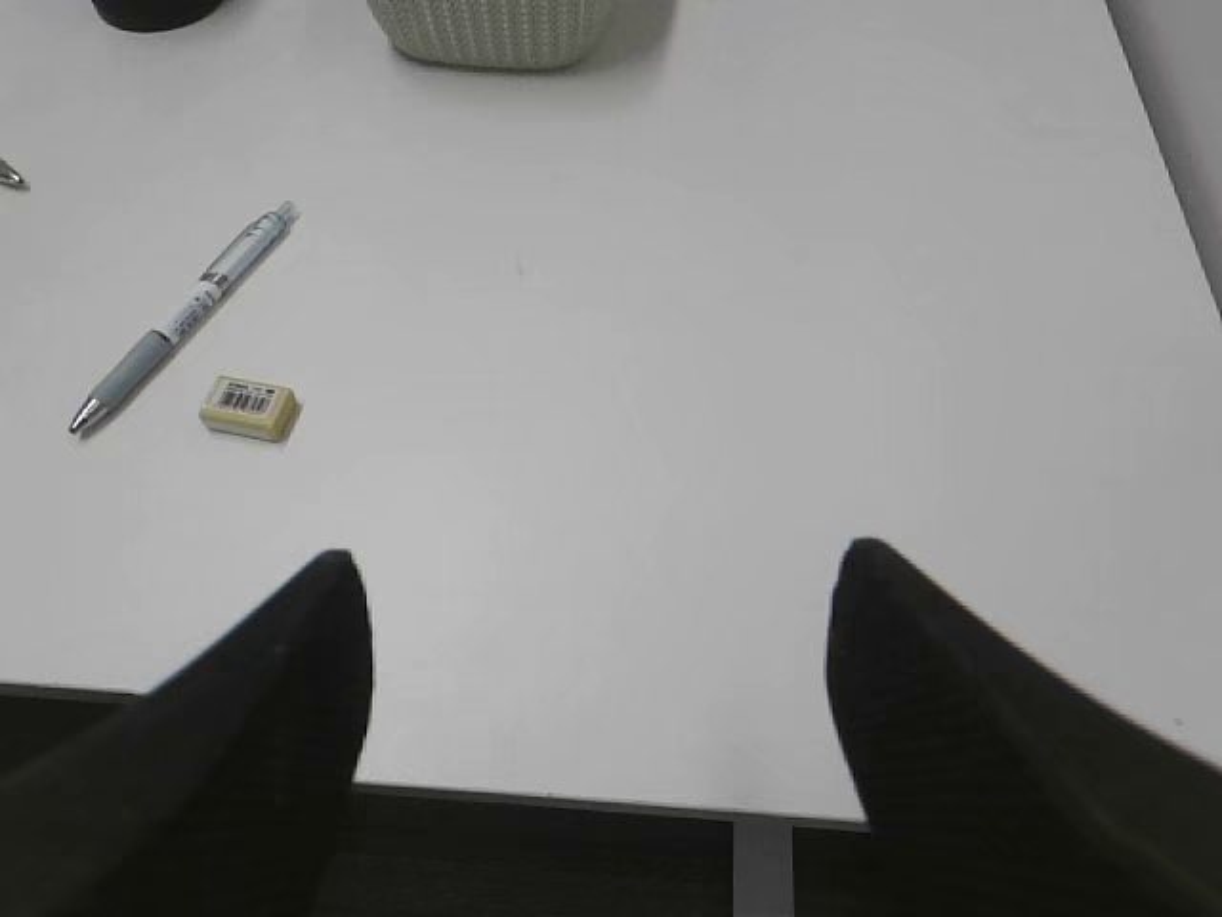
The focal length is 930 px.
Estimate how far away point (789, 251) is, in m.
0.445
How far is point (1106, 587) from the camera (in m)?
0.354
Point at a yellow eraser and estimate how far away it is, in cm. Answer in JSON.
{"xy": [249, 409], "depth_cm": 38.3}
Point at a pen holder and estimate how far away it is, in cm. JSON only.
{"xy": [464, 33], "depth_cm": 49.3}
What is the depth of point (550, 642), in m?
0.342
